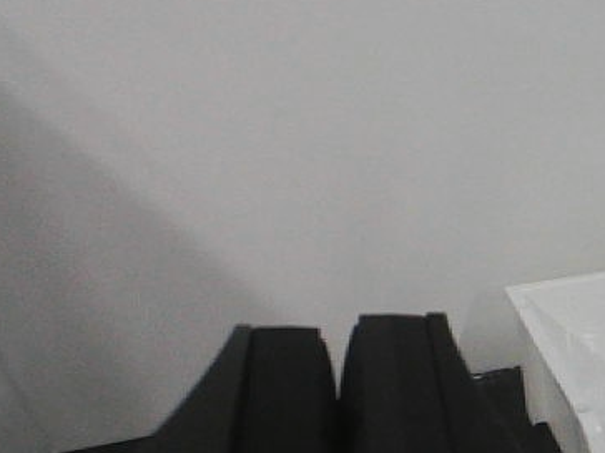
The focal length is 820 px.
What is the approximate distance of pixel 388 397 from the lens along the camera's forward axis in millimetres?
95

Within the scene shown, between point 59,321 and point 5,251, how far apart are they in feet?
0.257

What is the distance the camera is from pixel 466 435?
90 mm

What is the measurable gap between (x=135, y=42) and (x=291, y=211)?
19.5 centimetres

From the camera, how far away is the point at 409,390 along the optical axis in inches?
3.82

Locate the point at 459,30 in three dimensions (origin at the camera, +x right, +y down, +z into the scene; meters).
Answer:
(0.131, -0.162, 0.664)

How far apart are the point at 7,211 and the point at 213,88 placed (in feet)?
0.680

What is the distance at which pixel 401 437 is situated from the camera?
0.089 metres

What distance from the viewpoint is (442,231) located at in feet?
2.390

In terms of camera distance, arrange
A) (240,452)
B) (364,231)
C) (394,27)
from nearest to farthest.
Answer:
(240,452) < (394,27) < (364,231)

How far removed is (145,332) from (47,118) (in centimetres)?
21.1

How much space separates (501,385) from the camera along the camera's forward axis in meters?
0.759

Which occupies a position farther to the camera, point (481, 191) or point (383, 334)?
point (481, 191)

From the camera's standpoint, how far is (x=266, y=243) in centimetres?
73.1

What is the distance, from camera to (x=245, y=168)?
2.316 ft

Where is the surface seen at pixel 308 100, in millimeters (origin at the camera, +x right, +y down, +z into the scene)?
(6, -106, 685)

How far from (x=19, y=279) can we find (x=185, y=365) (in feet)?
0.545

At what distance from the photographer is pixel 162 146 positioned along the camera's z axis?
0.699m

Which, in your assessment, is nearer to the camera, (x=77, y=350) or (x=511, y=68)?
(x=511, y=68)

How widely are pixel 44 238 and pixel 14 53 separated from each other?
0.160 meters

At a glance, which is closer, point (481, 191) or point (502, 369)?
point (481, 191)

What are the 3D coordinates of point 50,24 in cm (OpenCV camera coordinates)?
(-20.1, -16.3, 66.2)

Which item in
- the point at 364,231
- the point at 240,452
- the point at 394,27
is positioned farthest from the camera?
the point at 364,231
